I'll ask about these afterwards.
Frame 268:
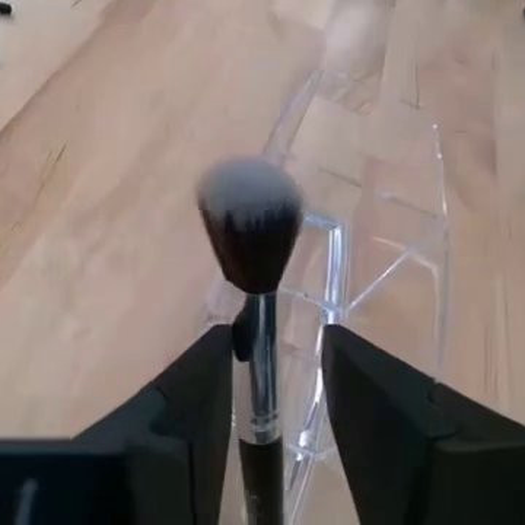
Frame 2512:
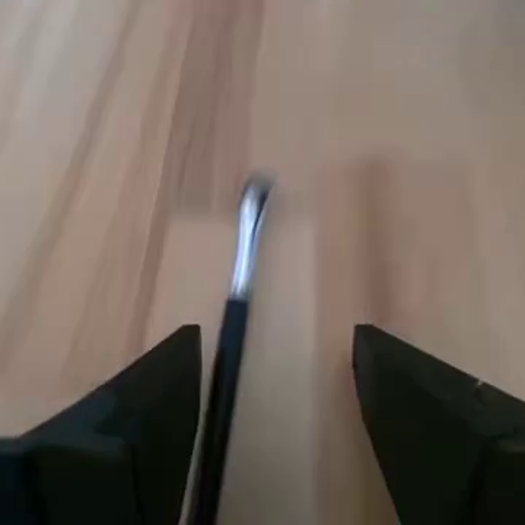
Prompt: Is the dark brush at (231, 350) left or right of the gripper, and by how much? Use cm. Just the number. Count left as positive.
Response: +1.2

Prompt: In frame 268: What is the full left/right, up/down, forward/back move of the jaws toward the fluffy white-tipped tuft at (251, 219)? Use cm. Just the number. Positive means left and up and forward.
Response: (+0.7, +3.3, -1.0)

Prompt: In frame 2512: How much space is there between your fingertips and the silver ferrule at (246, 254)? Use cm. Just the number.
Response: 3.2

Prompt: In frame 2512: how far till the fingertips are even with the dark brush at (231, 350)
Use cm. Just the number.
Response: 0.6

